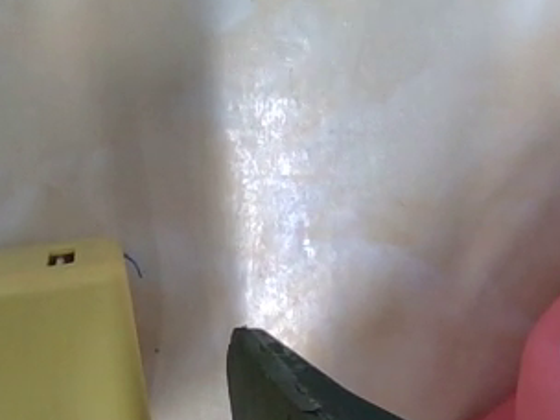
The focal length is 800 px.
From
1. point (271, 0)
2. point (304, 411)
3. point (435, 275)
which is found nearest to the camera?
point (304, 411)

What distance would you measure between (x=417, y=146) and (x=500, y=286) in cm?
3.5

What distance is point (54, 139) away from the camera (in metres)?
0.146

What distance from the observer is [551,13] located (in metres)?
0.164

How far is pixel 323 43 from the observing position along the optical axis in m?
0.155

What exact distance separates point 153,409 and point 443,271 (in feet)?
0.213

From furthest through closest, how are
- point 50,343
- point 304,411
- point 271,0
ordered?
point 271,0 > point 50,343 > point 304,411

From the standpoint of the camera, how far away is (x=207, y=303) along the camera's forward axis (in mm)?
161

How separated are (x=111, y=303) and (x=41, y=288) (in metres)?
0.012

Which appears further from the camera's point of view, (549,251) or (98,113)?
(549,251)

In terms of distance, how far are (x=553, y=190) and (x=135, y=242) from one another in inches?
3.27

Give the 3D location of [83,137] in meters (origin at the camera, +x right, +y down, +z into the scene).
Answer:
(-0.037, -0.014, 0.147)

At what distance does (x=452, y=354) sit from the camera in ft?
0.576

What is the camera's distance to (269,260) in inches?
6.37

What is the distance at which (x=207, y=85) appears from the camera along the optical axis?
0.151 meters

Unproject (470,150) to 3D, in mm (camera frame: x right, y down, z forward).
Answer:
(35, -11, 166)

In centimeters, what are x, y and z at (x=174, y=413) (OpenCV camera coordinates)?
(-2.2, 4.2, 16.4)

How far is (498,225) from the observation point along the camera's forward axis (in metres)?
0.171

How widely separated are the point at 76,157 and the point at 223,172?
1.12 inches

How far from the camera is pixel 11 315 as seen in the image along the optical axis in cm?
12.7

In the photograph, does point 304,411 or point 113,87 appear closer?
point 304,411

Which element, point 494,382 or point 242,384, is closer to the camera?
point 242,384
